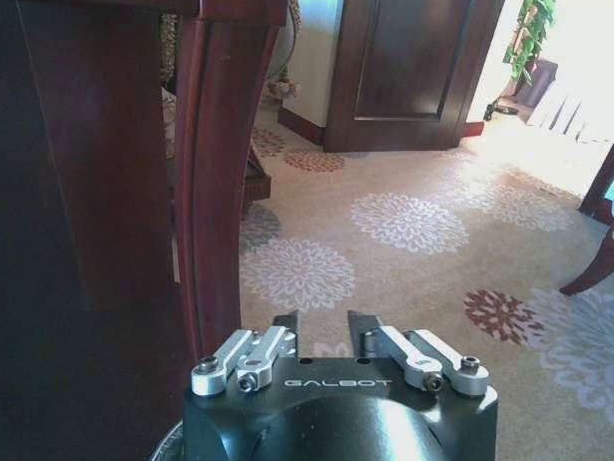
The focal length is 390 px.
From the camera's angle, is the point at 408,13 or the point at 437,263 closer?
the point at 437,263

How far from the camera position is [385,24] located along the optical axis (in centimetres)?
174.8

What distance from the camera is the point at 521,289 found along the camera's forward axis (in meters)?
1.168

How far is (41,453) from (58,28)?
1.988ft

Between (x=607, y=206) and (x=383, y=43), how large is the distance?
3.956 feet

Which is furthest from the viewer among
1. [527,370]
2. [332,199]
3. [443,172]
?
[443,172]

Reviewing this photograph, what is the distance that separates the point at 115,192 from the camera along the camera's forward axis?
70.6 centimetres

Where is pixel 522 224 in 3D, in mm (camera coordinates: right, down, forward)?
(857, -25, 1548)

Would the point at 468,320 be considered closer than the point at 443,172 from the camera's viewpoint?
Yes

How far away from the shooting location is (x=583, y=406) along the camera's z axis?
2.730 ft

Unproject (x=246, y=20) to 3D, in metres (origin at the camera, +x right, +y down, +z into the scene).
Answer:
(-0.044, -0.152, 0.283)

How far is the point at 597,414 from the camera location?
819mm

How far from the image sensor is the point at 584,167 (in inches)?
91.46

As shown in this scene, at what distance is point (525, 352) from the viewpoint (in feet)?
3.100

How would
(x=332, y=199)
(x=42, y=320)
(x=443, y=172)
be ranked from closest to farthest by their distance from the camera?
(x=42, y=320), (x=332, y=199), (x=443, y=172)

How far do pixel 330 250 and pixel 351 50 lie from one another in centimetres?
103.8

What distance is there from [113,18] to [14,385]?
603mm

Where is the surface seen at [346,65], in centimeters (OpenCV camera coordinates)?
(18.2, -75.6, 179.0)

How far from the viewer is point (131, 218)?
0.746 m

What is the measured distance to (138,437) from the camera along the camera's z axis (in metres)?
0.590

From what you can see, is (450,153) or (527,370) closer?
(527,370)

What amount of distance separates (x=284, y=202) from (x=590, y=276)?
99.8 centimetres

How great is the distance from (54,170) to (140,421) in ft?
1.414
